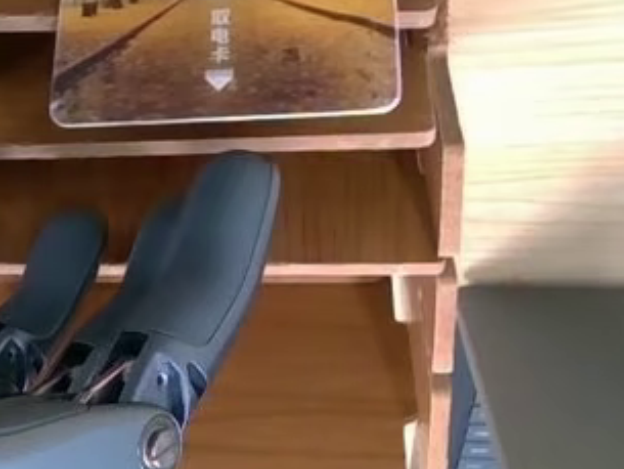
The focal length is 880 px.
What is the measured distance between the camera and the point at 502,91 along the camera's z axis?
296mm

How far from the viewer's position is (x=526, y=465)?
26.8cm

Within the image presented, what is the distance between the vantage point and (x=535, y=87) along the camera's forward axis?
296 millimetres

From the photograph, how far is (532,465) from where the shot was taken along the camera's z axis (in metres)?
0.27

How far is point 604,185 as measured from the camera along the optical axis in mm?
330

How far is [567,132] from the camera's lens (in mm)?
311

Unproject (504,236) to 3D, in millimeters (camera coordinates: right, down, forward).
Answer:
(67, 0, 351)

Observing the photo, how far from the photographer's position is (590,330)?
34.0 cm

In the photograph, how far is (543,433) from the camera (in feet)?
0.93

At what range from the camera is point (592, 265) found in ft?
1.19
